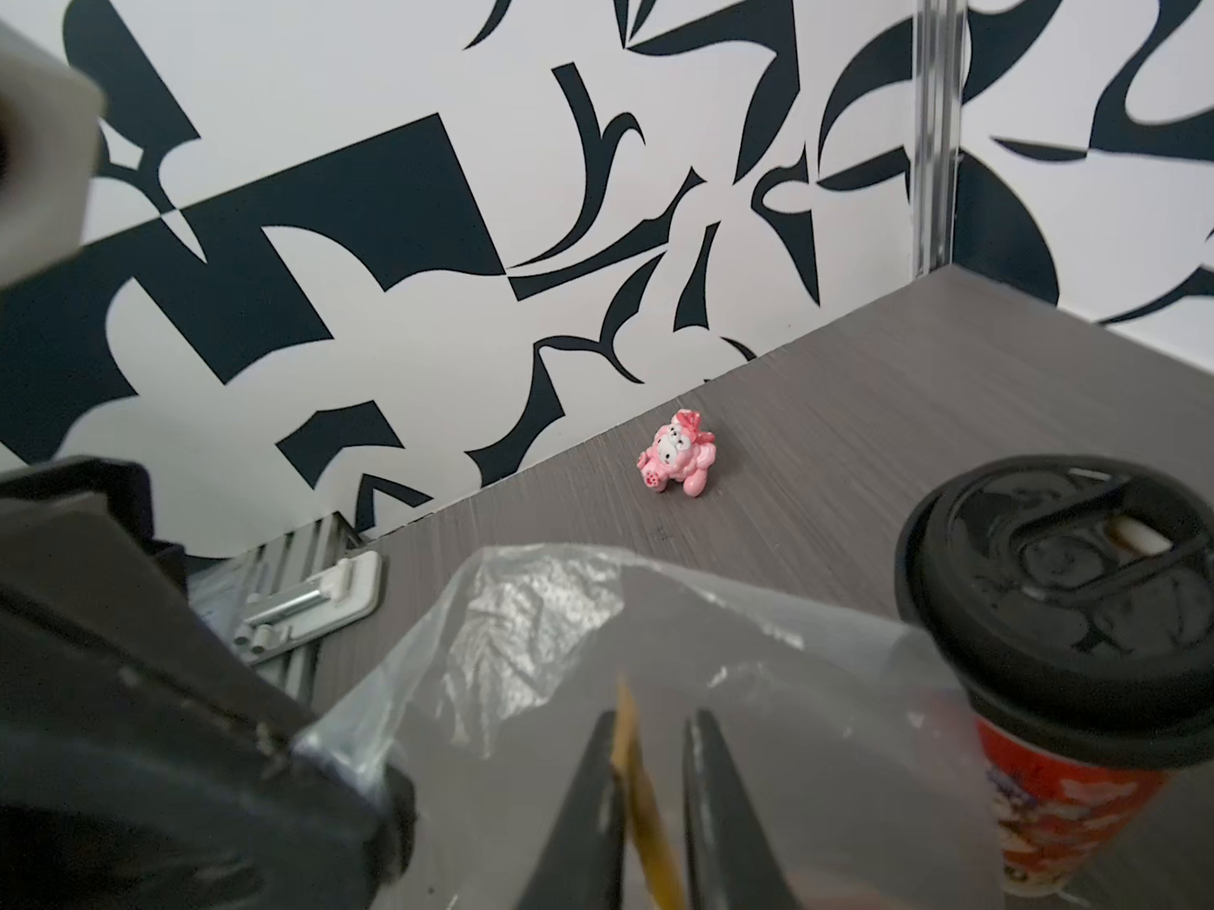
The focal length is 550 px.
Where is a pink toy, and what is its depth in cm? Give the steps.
Location: (681, 451)
Opposite edges: (654, 442), (711, 464)
Size in pixels = √((711 − 654)² + (464 − 442)²) = 61 px
Real size ≈ 5.2 cm
Depth = focal length × real size ÷ size in pixels = 550 × 5.2 ÷ 61 = 46.9 cm
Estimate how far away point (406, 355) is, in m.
0.536
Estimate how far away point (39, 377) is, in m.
0.445
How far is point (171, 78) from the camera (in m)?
0.386
